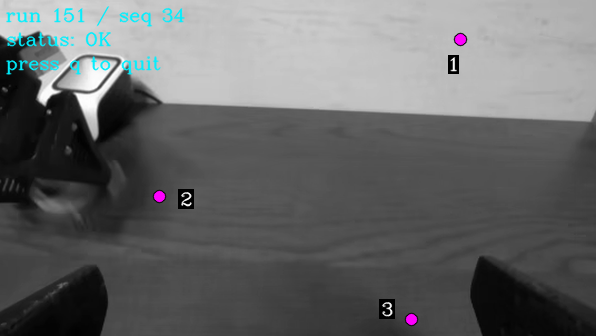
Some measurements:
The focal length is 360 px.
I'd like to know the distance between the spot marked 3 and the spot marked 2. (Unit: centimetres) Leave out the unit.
27.7
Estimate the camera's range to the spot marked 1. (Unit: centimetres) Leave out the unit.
57.2
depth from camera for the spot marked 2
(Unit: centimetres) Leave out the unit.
39.0
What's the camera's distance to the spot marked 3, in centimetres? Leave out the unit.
28.4
